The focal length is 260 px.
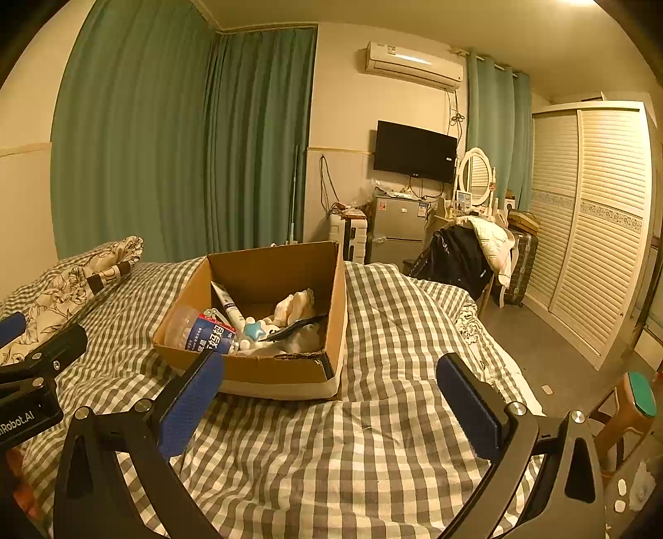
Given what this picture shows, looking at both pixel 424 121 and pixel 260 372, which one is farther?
pixel 424 121

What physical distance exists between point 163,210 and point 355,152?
154.9 cm

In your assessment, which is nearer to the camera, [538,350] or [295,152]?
[538,350]

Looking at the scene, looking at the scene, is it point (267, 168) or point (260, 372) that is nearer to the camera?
point (260, 372)

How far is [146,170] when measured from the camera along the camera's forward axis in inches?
44.22

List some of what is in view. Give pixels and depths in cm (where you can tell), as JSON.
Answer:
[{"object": "tube", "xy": [227, 303], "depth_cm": 37.3}, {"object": "dark flat packet", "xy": [292, 328], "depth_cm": 28.3}, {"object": "stool", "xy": [634, 404]}, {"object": "small blue star toy", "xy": [253, 330], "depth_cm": 31.7}]

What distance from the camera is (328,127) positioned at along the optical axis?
188.1 centimetres

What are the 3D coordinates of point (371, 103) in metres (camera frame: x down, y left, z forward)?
(-1.483, -0.345, 1.788)

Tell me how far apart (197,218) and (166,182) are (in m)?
0.581

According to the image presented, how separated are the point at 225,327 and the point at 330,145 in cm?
202.8

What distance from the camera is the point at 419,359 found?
29.0cm

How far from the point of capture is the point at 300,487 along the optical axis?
0.144 metres

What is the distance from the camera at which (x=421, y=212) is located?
70.25 inches

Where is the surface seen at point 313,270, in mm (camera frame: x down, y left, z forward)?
(-10, 26, 382)

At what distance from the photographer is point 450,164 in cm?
190.0

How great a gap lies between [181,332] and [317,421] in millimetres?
178

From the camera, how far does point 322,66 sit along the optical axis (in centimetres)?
167.0

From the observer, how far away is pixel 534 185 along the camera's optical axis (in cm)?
185.0
